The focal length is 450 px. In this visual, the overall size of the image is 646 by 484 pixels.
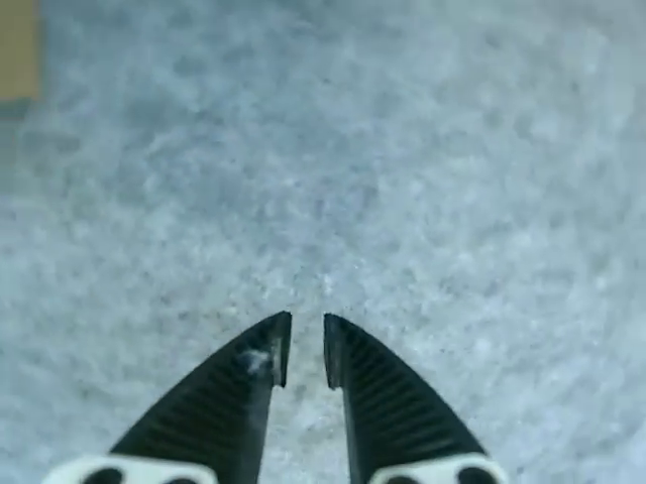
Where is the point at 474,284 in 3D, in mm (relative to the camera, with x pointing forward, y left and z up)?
(137, -42, -13)

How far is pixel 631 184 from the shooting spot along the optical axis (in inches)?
4.81

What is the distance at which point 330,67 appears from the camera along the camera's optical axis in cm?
11.4

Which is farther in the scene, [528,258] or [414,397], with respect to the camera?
[528,258]

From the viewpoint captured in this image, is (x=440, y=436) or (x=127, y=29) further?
(x=127, y=29)

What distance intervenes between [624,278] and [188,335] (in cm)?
13.6

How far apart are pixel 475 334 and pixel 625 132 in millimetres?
70

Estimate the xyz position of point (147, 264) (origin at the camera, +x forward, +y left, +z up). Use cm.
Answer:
(14.0, 5.7, -0.7)

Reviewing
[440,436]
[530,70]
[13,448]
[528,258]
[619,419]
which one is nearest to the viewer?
[440,436]

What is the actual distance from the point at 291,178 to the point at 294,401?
0.265 feet

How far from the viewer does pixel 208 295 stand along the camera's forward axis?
0.470 ft

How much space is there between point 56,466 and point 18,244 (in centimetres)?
10.0

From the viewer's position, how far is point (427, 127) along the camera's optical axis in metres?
0.119

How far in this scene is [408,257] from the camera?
134 millimetres

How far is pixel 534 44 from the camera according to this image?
0.360ft

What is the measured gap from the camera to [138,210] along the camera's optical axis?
132 mm

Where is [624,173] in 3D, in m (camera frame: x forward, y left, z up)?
(0.121, -0.077, 0.018)

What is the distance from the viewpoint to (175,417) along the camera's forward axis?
8.6 centimetres

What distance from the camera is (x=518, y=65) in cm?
11.2

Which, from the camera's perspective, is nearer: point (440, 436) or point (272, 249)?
point (440, 436)

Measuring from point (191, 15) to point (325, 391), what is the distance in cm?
12.1

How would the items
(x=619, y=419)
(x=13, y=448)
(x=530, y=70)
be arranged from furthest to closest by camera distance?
(x=13, y=448), (x=619, y=419), (x=530, y=70)
